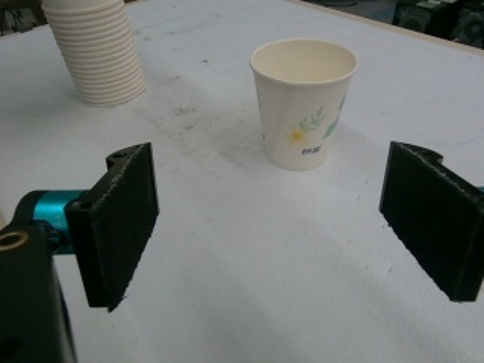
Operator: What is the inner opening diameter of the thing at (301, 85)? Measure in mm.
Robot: 65 mm
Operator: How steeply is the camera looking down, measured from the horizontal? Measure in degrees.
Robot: 44 deg
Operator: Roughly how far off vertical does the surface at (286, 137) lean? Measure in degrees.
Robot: 6 deg
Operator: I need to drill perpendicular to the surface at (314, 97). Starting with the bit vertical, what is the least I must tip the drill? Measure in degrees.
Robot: 81 deg
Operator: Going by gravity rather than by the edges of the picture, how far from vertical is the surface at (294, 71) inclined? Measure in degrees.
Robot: 17 deg
